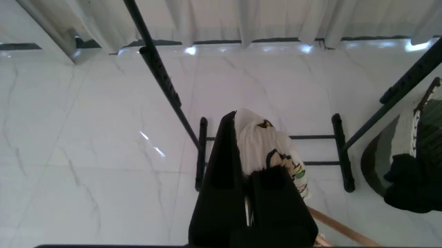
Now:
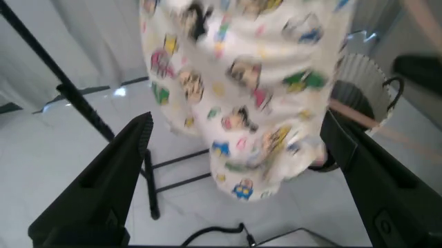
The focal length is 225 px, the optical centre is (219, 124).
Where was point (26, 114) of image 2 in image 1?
[104, 53]
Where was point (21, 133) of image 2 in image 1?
[97, 72]
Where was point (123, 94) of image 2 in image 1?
[193, 52]
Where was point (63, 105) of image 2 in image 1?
[136, 53]
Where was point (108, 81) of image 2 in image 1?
[182, 37]
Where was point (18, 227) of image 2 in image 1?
[83, 157]
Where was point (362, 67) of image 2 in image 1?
out of view
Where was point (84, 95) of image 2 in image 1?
[156, 46]
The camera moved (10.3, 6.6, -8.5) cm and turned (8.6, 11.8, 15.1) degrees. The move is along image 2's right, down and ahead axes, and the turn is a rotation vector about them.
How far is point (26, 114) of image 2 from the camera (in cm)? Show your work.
In image 1: (104, 53)
Lens distortion: small
Without the rotation = (104, 53) rotated by (-8.6, -11.8, -15.1) degrees = (30, 123)
Disparity in y = 123 - 114 = 9 px, too small to triangulate
Depth by eye ≈ 152.2 cm
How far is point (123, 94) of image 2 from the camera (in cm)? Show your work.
In image 1: (193, 52)
Lens distortion: small
Without the rotation = (193, 52) rotated by (-8.6, -11.8, -15.1) degrees = (132, 100)
Disparity in x = 132 - 123 = 9 px, too small to triangulate
Depth by eye ≈ 158.6 cm
